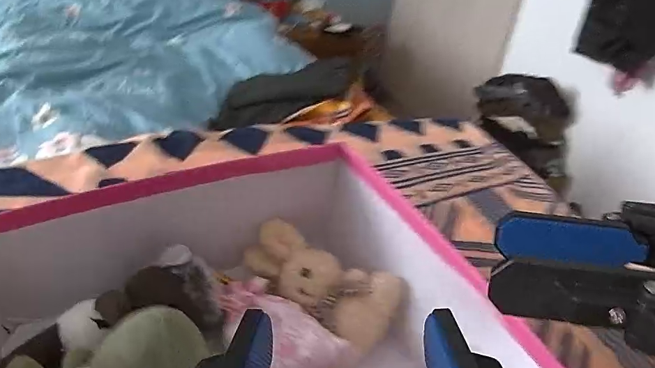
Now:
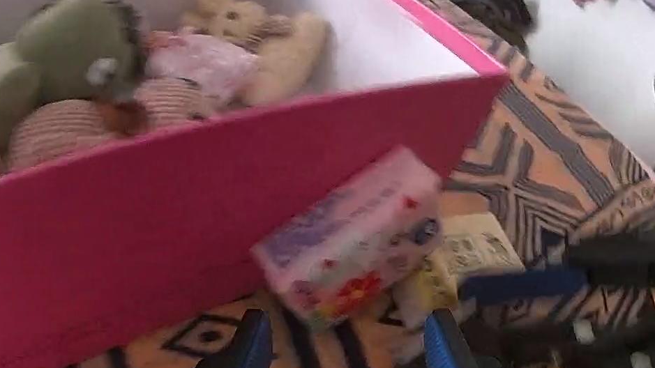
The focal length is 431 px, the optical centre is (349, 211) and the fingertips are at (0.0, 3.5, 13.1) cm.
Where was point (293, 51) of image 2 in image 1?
[371, 315]
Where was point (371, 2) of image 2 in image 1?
[448, 280]
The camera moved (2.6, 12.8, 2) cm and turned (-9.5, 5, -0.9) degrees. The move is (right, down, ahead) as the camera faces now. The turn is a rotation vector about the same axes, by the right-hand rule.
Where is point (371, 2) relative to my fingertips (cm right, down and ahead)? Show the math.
Same point in image 1: (448, 280)
Lens distortion: too large to triangulate
Depth: about 23.9 cm
Right of the camera: about 1.4 cm
Down from the camera: about -12.7 cm
From the fingertips = (right, down, depth) - fingertips = (1.4, -12.7, 23.9) - (0.0, 3.5, 13.1) = (1.4, -16.2, 10.8) cm
Between the fingers? no
